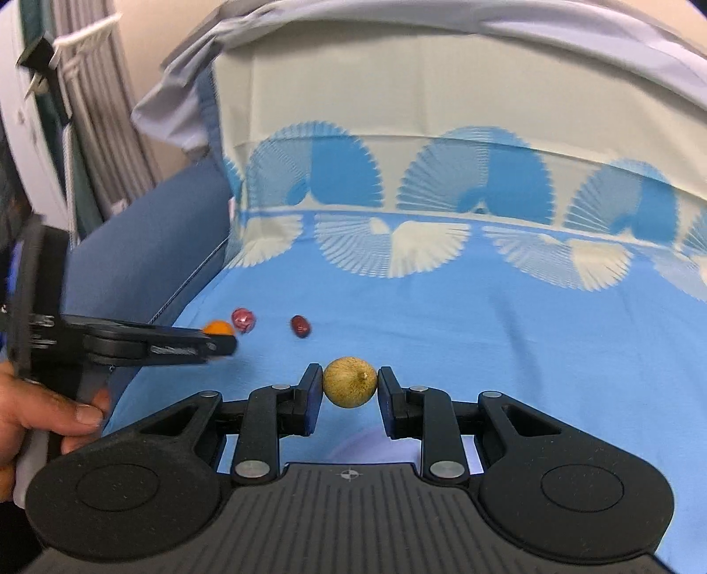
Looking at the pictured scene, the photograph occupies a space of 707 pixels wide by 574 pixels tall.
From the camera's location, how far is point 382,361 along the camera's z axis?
372 mm

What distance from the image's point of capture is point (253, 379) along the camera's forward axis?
0.38 metres

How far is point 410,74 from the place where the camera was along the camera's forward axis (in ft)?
1.43

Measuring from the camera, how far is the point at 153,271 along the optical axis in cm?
43.1

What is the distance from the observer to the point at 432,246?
0.52 m

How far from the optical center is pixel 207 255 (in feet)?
1.81

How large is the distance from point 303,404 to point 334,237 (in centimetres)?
50.0

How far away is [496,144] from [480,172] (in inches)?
2.22

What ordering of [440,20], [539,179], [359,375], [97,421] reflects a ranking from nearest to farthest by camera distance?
[359,375] < [97,421] < [440,20] < [539,179]

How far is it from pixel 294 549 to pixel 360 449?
0.26m

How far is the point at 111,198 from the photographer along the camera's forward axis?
0.74m

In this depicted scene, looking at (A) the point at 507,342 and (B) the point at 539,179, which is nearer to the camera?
(A) the point at 507,342

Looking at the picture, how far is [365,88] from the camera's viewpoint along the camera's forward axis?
1.531 feet

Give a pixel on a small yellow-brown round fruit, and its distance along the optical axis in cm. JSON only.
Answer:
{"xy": [350, 382], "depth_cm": 12.6}

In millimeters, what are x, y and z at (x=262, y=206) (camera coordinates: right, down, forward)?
(-174, -176, 607)

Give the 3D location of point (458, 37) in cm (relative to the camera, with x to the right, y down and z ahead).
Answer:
(16.8, -41.2, 38.3)

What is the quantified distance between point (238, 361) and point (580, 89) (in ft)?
2.19

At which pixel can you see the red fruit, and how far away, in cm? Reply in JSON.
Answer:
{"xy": [244, 319], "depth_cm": 42.8}

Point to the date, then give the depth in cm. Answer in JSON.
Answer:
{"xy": [301, 326], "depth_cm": 41.2}

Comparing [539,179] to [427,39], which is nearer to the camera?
[427,39]
